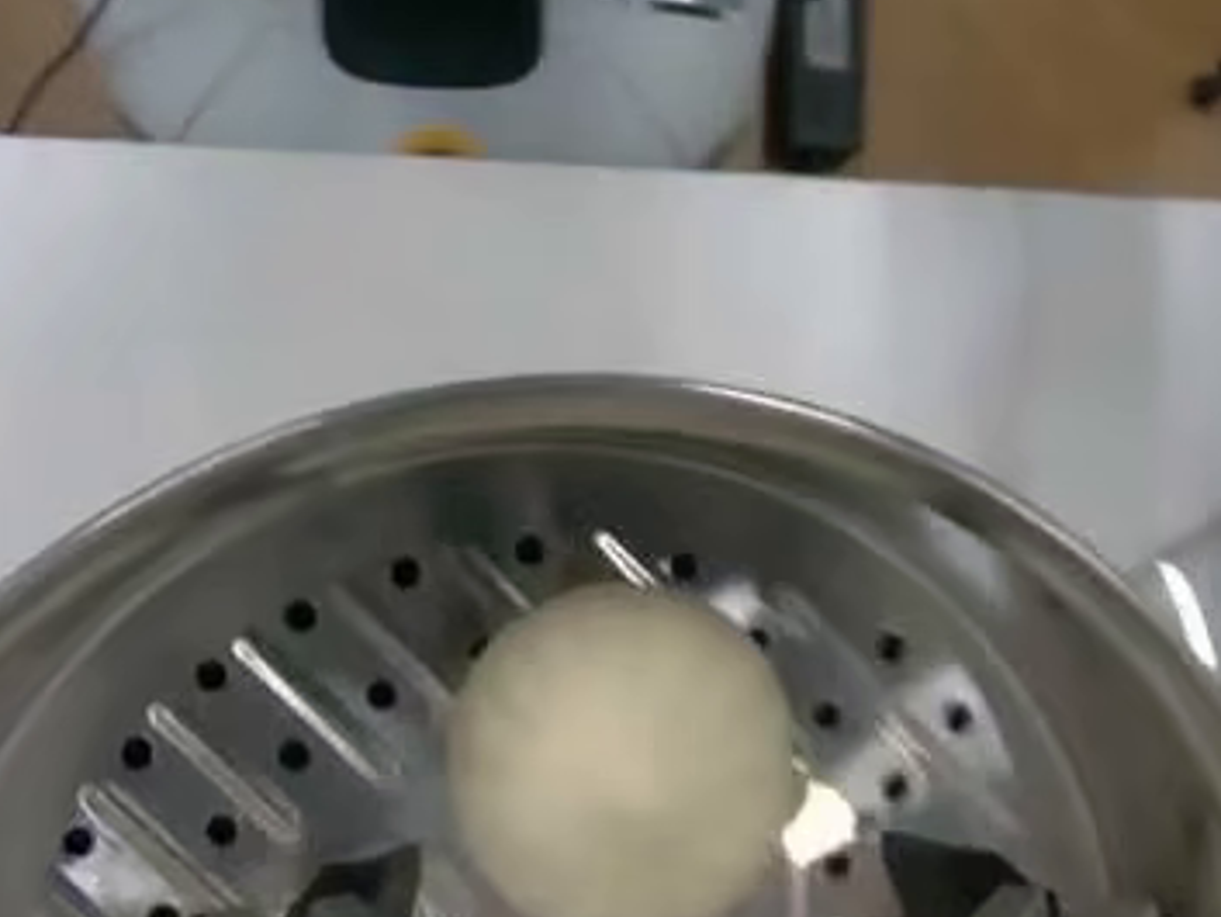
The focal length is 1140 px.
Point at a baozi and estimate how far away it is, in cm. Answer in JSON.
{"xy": [624, 766], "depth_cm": 21.3}
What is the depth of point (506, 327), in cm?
40.3
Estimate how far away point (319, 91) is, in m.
0.866
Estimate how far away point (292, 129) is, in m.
0.865
